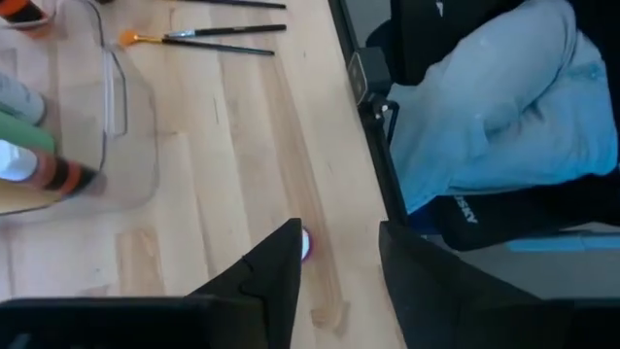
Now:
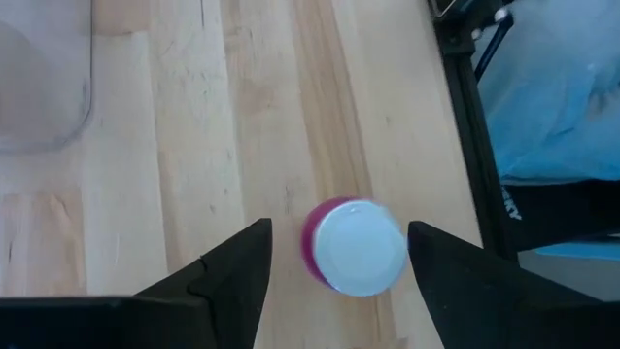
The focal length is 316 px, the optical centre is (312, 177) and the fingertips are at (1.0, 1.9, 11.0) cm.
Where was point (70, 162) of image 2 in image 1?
[149, 212]
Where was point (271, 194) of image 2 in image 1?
[264, 222]
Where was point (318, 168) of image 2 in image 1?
[291, 205]
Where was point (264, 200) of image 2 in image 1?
[260, 225]
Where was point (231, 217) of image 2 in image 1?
[242, 236]
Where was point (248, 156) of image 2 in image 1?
[249, 200]
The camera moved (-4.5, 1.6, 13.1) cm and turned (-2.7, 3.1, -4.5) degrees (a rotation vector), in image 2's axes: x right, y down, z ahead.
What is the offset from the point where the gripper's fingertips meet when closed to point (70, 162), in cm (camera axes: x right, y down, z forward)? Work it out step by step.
In image 1: (149, 212)
Lens distortion: small
Corrected for the turn = (149, 212) rotated by (2.7, -3.1, 4.5) degrees = (126, 184)
Shift in x = 126 − 70 = 56 px
Pixels from centre = 126 − 312 = -186 px
Depth = (focal length × move right − pixels from centre × move ahead) ÷ shift = (316 × (-4.5) − (-186) × 13.1) ÷ 56 = (-1422 − (-2436.6)) ÷ 56 = 1014.6 ÷ 56 = 18.1 cm
Right of the camera ≈ -14.1 cm
Down from the camera ≈ -0.9 cm
From the fingertips = (right, down, depth) − fingertips = (-14.1, -0.9, 18.1) − (1.0, 1.9, 11.0) = (-15.1, -2.8, 7.1) cm
Between the fingers? no
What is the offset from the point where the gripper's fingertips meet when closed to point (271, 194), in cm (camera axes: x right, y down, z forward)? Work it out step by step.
In image 1: (264, 222)
Lens distortion: small
Corrected for the turn = (264, 222) rotated by (2.7, -3.1, 4.5) degrees = (244, 203)
Shift in x = 244 − 271 = -27 px
Pixels from centre = 244 − 312 = -68 px
Depth = (focal length × move right − pixels from centre × move ahead) ÷ shift = (316 × (-4.5) − (-68) × 13.1) ÷ (-27) = (-1422 − (-890.8)) ÷ (-27) = -531.2 ÷ (-27) = 19.7 cm
Right of the camera = (x − centre x) × depth ÷ focal length = (271 − 312) × 19.7 ÷ 316 = -2.6 cm
Down from the camera = (y − centre y) × depth ÷ focal length = (194 − 177) × 19.7 ÷ 316 = 1.1 cm
From the fingertips = (right, down, depth) − fingertips = (-2.6, 1.1, 19.7) − (1.0, 1.9, 11.0) = (-3.6, -0.8, 8.7) cm
Between the fingers? no
